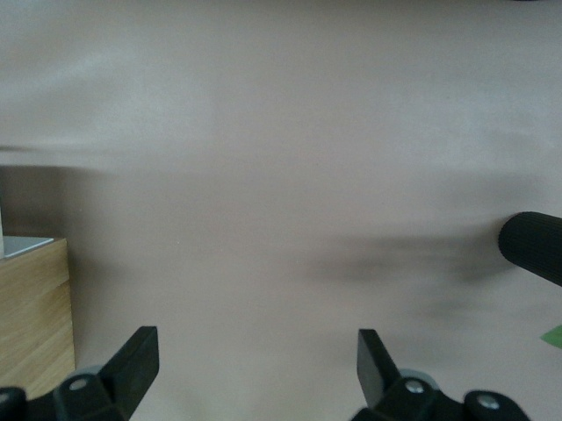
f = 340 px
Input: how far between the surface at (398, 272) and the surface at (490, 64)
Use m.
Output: Close to 0.373 meters.
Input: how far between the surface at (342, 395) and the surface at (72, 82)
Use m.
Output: Close to 0.725 meters.
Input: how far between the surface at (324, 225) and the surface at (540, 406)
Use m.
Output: Close to 0.549 meters.
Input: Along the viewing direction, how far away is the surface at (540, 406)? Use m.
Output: It's about 0.645 meters away.
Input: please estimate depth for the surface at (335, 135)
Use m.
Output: I'd say 0.560 meters.
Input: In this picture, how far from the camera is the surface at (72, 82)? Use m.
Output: Maybe 0.543 meters.
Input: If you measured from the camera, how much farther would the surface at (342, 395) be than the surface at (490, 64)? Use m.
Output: Just about 0.097 meters.
